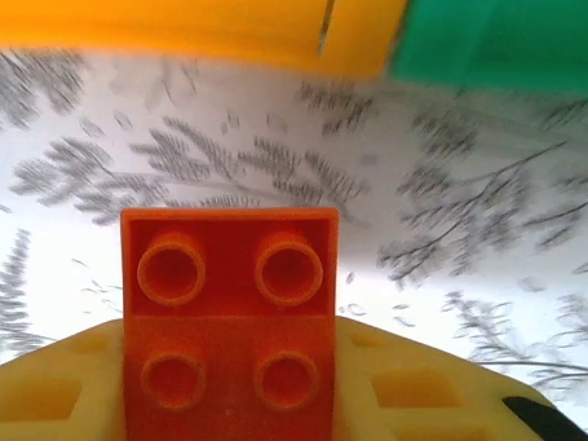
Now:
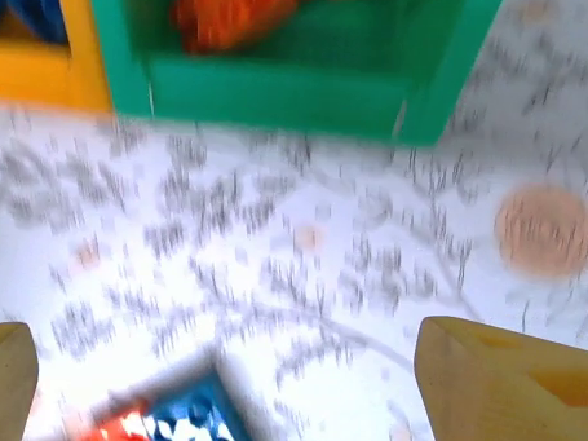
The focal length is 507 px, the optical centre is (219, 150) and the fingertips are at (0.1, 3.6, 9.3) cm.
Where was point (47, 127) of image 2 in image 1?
[222, 95]
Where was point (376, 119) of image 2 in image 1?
out of view
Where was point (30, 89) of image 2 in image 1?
[252, 30]
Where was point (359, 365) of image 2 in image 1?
out of view
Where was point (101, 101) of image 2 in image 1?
[376, 51]
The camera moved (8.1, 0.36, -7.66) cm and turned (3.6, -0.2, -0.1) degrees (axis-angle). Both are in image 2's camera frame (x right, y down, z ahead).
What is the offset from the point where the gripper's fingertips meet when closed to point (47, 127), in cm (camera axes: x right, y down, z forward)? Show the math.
In image 1: (222, 95)
Lens distortion: small
Corrected for the turn = (222, 95) rotated by (-3.6, 0.2, 0.1) degrees = (224, 127)
Disparity in x = 224 - 47 = 177 px
Pixels from centre = 224 - 219 = 5 px
Depth = (focal length * move right - pixels from centre * move ahead) / disparity = (507 * 8.1 - 5 * (-7.66)) / 177 = (4106.7 - (-38.3)) / 177 = 4145 / 177 = 23.4 cm
Right of the camera = (x - centre x) * depth / focal length = (47 - 219) * 23.4 / 507 = -7.9 cm
Down from the camera = (y - centre y) * depth / focal length = (127 - 150) * 23.4 / 507 = -1.1 cm
Offset = (right, down, depth) - fingertips = (-7.9, -1.1, 23.4) - (0.1, 3.6, 9.3) = (-8.0, -4.7, 14.1) cm
Between the fingers? no
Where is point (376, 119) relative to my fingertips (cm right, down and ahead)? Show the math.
In image 1: out of view, so can't triangulate
Depth ~ 18.0 cm
Right of the camera = (x - centre x) * depth / focal length = (376 - 219) * 18.0 / 507 = 5.6 cm
Down from the camera = (y - centre y) * depth / focal length = (119 - 150) * 18.0 / 507 = -1.1 cm
Offset = (right, down, depth) - fingertips = (5.6, -1.1, 18.0) - (0.1, 3.6, 9.3) = (5.5, -4.7, 8.7) cm
Between the fingers? no
